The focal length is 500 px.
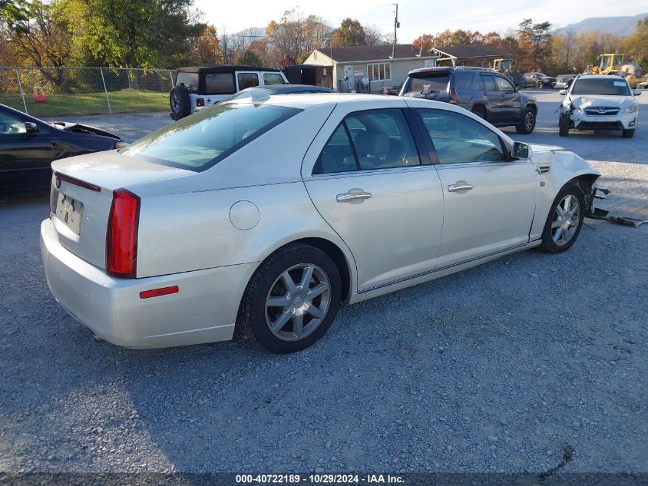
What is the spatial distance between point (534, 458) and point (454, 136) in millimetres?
2522

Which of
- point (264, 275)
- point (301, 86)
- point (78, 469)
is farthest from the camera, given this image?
point (301, 86)

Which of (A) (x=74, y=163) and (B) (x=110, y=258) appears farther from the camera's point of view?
(A) (x=74, y=163)

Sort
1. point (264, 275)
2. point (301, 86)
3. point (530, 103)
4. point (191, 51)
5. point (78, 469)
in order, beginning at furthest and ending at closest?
point (191, 51) > point (530, 103) > point (301, 86) > point (264, 275) > point (78, 469)

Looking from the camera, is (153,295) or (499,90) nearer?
(153,295)

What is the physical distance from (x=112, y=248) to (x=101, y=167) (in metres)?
0.76

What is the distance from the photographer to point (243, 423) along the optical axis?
8.59ft

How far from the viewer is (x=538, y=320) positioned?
369cm

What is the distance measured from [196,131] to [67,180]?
3.06 ft

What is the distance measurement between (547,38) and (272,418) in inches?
3031

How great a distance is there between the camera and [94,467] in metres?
2.30

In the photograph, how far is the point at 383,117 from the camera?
3645mm

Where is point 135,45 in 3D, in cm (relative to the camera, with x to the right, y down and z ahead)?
(-1226, -1283, 3252)

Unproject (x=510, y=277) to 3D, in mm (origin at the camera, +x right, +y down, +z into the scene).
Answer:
(1669, 308, 4466)

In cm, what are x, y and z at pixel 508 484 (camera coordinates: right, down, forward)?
(82, 107, 222)

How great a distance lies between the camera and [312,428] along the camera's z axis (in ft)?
8.47

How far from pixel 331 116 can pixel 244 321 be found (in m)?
1.46

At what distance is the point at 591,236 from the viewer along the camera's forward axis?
18.3ft

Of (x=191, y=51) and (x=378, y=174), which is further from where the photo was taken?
(x=191, y=51)

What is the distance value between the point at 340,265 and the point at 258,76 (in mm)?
13364

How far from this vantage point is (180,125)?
12.6 feet

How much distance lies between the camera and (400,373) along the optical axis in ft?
9.99

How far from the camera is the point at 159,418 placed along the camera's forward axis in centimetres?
264
